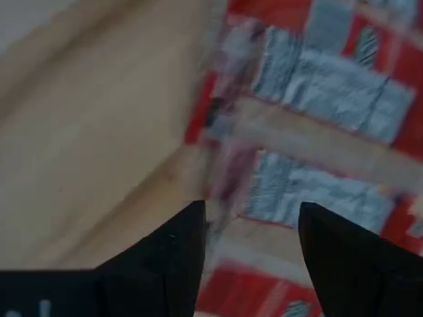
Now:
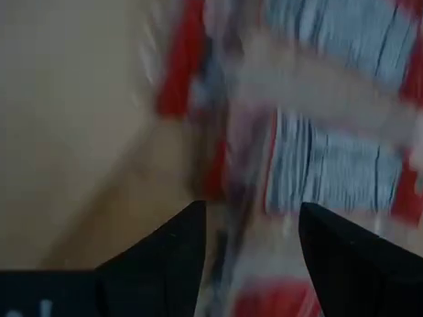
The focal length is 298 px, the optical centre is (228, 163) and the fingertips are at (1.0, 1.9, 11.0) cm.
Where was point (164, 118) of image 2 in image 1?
[188, 146]
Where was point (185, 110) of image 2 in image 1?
[197, 143]
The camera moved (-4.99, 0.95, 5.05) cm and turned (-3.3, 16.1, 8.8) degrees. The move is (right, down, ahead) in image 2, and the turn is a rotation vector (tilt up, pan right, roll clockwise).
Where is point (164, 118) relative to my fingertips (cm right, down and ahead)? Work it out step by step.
In image 1: (188, 146)
Lens distortion: small
Corrected for the turn = (188, 146) rotated by (3.3, -16.1, -8.8) degrees = (93, 140)
Disparity in x = 93 - 164 = -71 px
Pixels from centre = 93 - 228 = -135 px
Depth = (focal length * move right - pixels from centre * move ahead) / disparity = (298 * (-4.99) - (-135) * 5.05) / (-71) = (-1487.02 - (-681.75)) / (-71) = -805.27 / (-71) = 11.3 cm
Right of the camera = (x - centre x) * depth / focal length = (164 - 228) * 11.3 / 298 = -2.4 cm
Down from the camera = (y - centre y) * depth / focal length = (118 - 163) * 11.3 / 298 = -1.7 cm
From the fingertips = (right, down, depth) - fingertips = (-2.4, -1.7, 11.3) - (1.0, 1.9, 11.0) = (-3.4, -3.6, 0.3) cm
Between the fingers? no
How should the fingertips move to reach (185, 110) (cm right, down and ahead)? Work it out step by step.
In image 1: (197, 143)
Lens distortion: small
Corrected for the turn = (197, 143) rotated by (3.3, -16.1, -8.8) degrees = (103, 136)
Disparity in x = 103 - 185 = -82 px
Pixels from centre = 103 - 228 = -125 px
Depth = (focal length * move right - pixels from centre * move ahead) / disparity = (298 * (-4.99) - (-125) * 5.05) / (-82) = (-1487.02 - (-631.25)) / (-82) = -855.77 / (-82) = 10.4 cm
Right of the camera = (x - centre x) * depth / focal length = (185 - 228) * 10.4 / 298 = -1.5 cm
Down from the camera = (y - centre y) * depth / focal length = (110 - 163) * 10.4 / 298 = -1.8 cm
From the fingertips = (right, down, depth) - fingertips = (-1.5, -1.8, 10.4) - (1.0, 1.9, 11.0) = (-2.5, -3.7, -0.6) cm
Between the fingers? no
